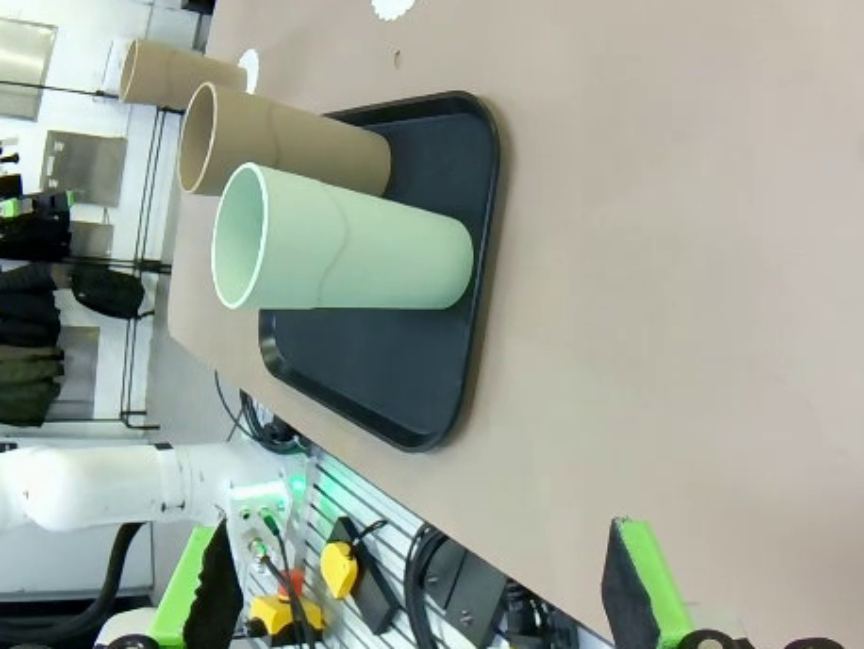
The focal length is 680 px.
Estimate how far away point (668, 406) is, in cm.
33.6
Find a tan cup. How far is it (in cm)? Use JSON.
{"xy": [231, 127], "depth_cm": 45.9}
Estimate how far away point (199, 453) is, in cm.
93.8
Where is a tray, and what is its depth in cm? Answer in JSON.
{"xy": [385, 368], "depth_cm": 54.8}
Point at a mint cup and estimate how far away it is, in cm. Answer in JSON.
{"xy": [300, 242], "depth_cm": 37.7}
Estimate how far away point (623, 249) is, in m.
0.363
